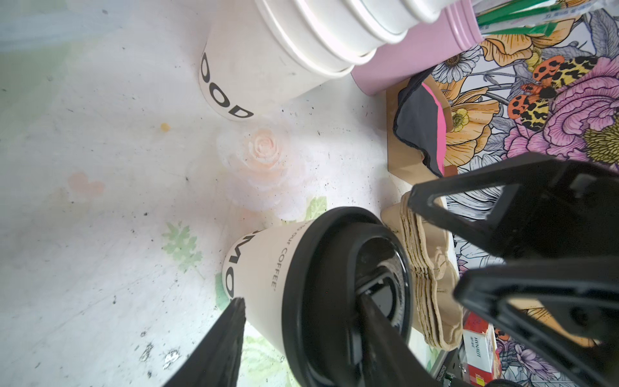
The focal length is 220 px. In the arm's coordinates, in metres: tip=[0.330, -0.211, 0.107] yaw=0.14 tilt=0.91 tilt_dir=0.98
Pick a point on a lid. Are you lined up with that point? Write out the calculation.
Lid: pixel (335, 284)
Where the gripper would land, going straight down: (296, 307)
Error right in the image ≈ 0.010 m
Error up in the image ≈ 0.011 m
Image right, in the arm's axes = (cos(yaw), sin(yaw)) = (cos(0.14), sin(0.14)) = (0.990, 0.140)
Image up, in the arm's axes = (-sin(yaw), cos(yaw)) = (-0.140, 0.990)
Move = error right × image right + error up × image up = 0.010 × (0.990, 0.140) + 0.011 × (-0.140, 0.990) = (0.008, 0.012) m
Target = tip + move = (0.330, -0.211) + (0.008, 0.012) = (0.338, -0.199) m
Length of the move = √(0.008² + 0.012²) = 0.014 m
Lined up (within 0.02 m)? 0.014 < 0.02, so yes
